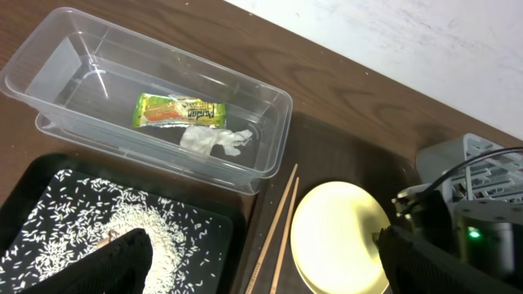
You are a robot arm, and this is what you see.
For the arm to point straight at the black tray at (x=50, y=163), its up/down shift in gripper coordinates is 99 millimeters down.
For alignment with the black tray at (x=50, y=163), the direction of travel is left.
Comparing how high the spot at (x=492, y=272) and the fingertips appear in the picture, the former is lower.
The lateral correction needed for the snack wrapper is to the left.
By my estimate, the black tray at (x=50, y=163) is 344 millimeters from the camera.
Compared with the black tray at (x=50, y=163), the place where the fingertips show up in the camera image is lower.
